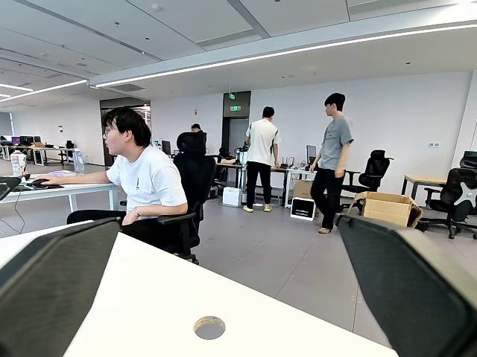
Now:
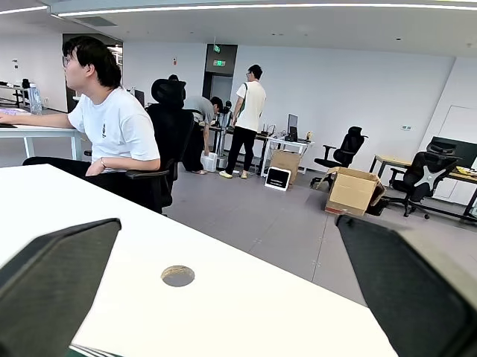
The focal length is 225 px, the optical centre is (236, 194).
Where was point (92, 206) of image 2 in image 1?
[129, 258]
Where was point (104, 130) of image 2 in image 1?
[138, 183]
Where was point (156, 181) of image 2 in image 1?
[184, 223]
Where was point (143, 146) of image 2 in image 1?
[172, 194]
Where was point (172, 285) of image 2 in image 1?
[204, 338]
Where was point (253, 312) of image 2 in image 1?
out of view
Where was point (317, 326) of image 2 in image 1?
out of view
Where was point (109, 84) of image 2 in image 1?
[142, 143]
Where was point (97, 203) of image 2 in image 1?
[133, 255]
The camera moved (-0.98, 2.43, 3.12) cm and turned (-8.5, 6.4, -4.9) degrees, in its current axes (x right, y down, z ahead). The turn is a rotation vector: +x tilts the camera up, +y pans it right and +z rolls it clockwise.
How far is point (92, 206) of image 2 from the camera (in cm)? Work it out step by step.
In image 1: (129, 258)
Lens distortion: small
With the camera's turn undone = (129, 258) rotated by (8.5, -6.4, 4.9) degrees = (96, 215)
Shift in y = 215 - 206 = 9 px, too small to triangulate
Depth: about 51.4 cm
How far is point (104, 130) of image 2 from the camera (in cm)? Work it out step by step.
In image 1: (138, 183)
Lens distortion: small
With the camera's turn undone = (138, 183) rotated by (8.5, -6.4, 4.9) degrees = (107, 137)
Shift in y = 137 - 130 = 7 px, too small to triangulate
Depth: about 103.7 cm
